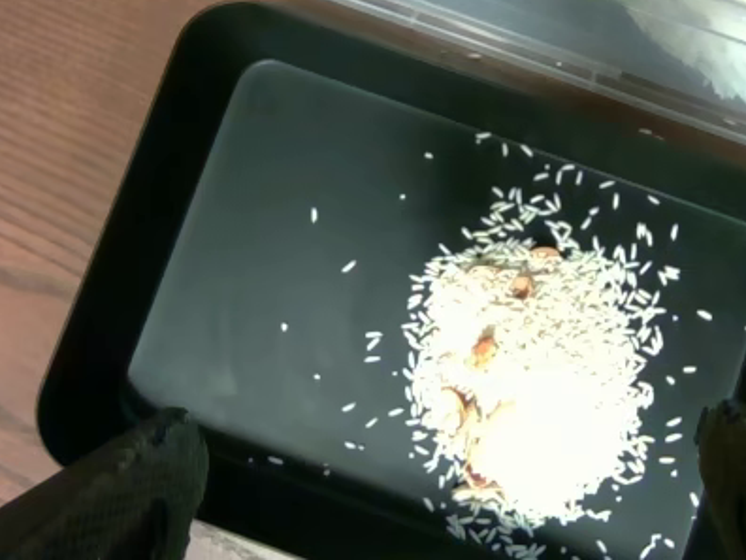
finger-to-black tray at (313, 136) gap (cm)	19.4
